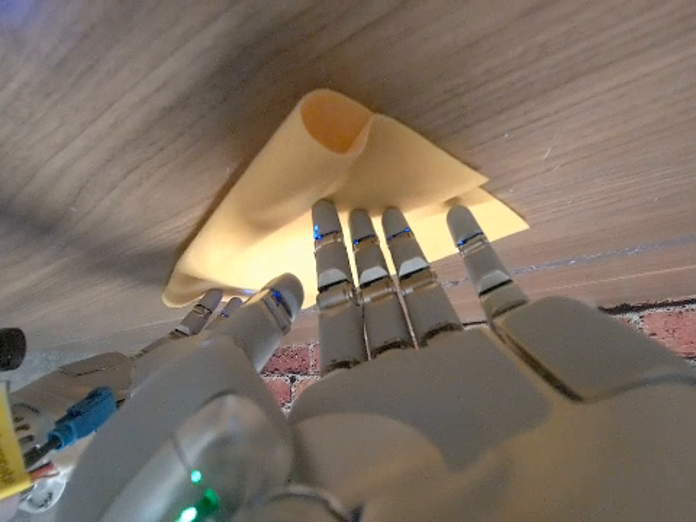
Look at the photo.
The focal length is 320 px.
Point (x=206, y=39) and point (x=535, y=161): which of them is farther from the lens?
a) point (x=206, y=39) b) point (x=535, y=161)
b) point (x=535, y=161)
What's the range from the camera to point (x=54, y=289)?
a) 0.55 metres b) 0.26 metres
b) 0.26 metres
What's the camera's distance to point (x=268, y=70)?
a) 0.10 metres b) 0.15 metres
a) 0.10 metres
